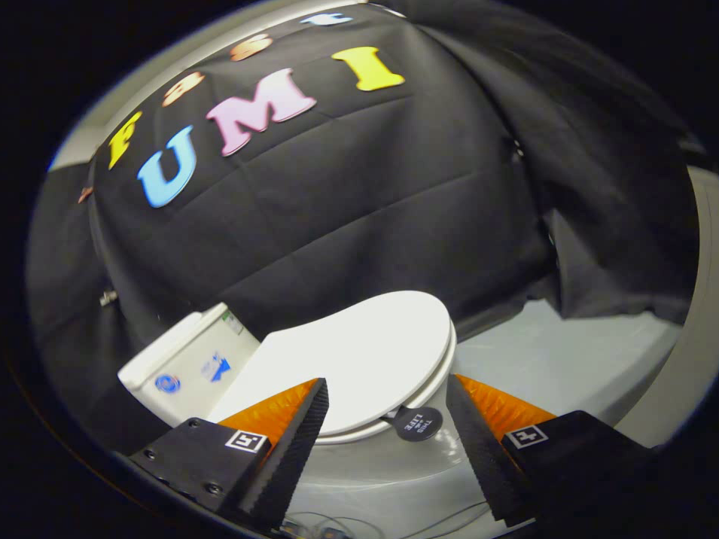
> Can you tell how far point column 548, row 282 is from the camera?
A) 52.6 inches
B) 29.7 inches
B) 29.7 inches
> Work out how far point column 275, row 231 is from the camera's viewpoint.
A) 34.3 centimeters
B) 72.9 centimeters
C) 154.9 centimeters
B) 72.9 centimeters
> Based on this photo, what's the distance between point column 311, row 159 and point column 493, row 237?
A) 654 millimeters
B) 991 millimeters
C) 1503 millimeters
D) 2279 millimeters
A) 654 millimeters
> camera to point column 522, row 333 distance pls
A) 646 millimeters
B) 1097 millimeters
A) 646 millimeters
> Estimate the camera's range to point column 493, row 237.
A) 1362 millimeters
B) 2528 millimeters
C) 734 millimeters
C) 734 millimeters
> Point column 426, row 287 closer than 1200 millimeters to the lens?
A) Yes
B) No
A) Yes
